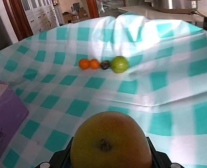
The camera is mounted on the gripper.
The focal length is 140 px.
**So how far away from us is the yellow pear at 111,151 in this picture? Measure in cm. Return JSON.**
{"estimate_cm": 6.3}

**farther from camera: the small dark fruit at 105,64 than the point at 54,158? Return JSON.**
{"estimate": true}

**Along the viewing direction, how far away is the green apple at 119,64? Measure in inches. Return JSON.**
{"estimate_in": 17.1}

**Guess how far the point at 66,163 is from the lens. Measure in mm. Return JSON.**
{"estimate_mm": 77}

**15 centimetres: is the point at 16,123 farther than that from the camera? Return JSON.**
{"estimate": true}

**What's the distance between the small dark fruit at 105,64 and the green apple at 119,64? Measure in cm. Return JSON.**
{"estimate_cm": 7.7}

